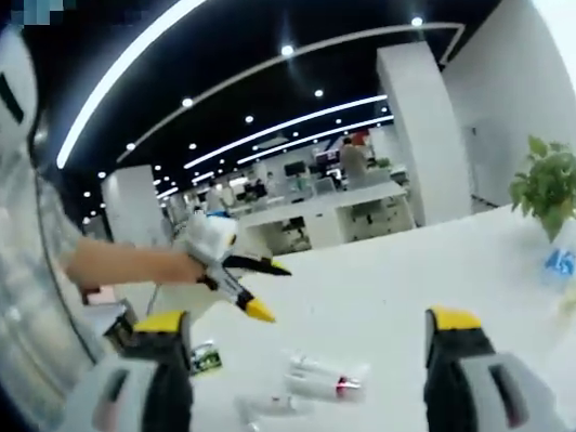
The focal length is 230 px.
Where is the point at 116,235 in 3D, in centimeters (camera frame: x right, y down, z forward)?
(-373.6, 43.1, 386.1)

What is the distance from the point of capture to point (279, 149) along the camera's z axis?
17.754ft

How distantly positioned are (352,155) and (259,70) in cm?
214.3

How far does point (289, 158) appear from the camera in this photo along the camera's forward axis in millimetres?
5417

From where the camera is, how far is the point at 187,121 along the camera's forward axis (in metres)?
3.760

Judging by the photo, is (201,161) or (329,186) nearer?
(329,186)

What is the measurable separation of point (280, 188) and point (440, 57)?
442.0 cm

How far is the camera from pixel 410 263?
74.5cm

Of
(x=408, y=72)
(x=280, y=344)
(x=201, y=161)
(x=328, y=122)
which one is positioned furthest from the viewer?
(x=201, y=161)

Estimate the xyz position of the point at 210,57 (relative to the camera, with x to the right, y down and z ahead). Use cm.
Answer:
(-99.7, -191.7, 216.5)

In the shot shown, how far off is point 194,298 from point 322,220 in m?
1.992

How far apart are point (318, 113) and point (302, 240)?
302.5 centimetres

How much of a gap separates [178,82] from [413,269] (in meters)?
3.290

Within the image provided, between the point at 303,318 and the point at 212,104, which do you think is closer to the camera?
the point at 303,318

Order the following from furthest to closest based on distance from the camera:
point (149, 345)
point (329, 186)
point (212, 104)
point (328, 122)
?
point (328, 122) → point (329, 186) → point (212, 104) → point (149, 345)

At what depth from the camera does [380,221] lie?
11.382ft

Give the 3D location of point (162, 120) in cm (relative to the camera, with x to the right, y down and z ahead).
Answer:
(-207.4, -152.6, 305.9)

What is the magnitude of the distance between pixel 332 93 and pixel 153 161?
14.553 ft

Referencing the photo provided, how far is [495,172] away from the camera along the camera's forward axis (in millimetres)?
2017

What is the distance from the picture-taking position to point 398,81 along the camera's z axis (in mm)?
2074

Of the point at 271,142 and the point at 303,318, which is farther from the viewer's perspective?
the point at 271,142

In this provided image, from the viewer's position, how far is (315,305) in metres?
0.707

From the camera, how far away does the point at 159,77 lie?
7.065 feet
